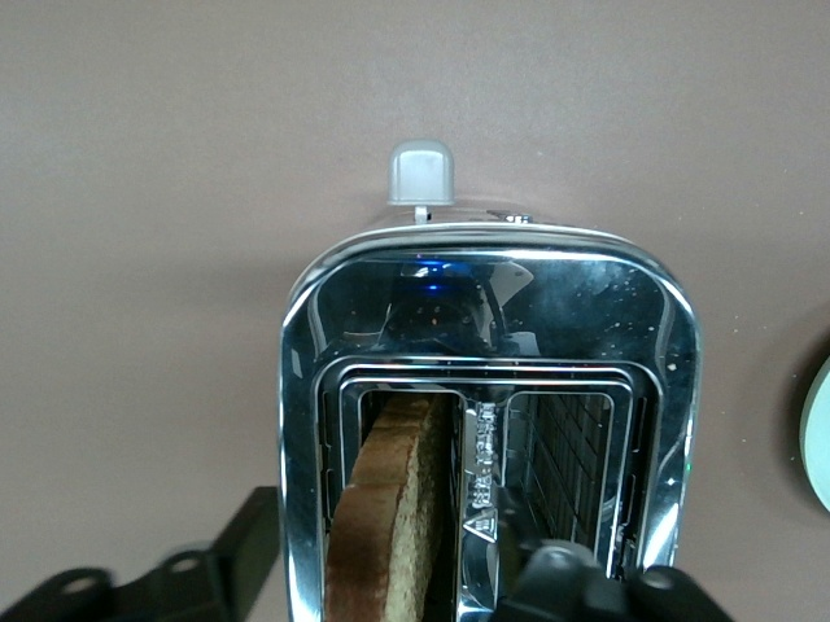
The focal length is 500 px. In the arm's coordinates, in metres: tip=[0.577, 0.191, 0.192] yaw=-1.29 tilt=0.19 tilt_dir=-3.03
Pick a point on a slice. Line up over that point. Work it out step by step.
Slice: at (384, 538)
Going straight down, the gripper lands at: (387, 506)
Error right in the image ≈ 0.000 m
Error up in the image ≈ 0.001 m
Image right, in the arm's axes = (cos(yaw), sin(yaw)) = (cos(-1.29), sin(-1.29)) = (0.277, -0.961)
Image up, in the arm's axes = (-sin(yaw), cos(yaw)) = (0.961, 0.277)
Move = error right × image right + error up × image up = 0.000 × (0.277, -0.961) + 0.001 × (0.961, 0.277) = (0.001, 0.000) m
Target = tip + move = (0.577, 0.191) + (0.001, 0.000) = (0.578, 0.191) m
Distance to move = √(0.001² + 0.000²) = 0.001 m
Lined up already (within 0.02 m)? 0.001 < 0.02, so yes
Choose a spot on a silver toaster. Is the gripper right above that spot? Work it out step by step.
Silver toaster: at (558, 333)
Going straight down, the gripper lands at: (387, 506)
Error right in the image ≈ 0.057 m
Error up in the image ≈ 0.053 m
Image right, in the arm's axes = (cos(yaw), sin(yaw)) = (cos(-1.29), sin(-1.29)) = (0.277, -0.961)
Image up, in the arm's axes = (-sin(yaw), cos(yaw)) = (0.961, 0.277)
Move = error right × image right + error up × image up = 0.057 × (0.277, -0.961) + 0.053 × (0.961, 0.277) = (0.067, -0.040) m
Target = tip + move = (0.577, 0.191) + (0.067, -0.040) = (0.644, 0.151) m
Distance to move = √(0.067² + (-0.040)²) = 0.078 m
Lined up (within 0.02 m)? 0.078 ≥ 0.02, so no
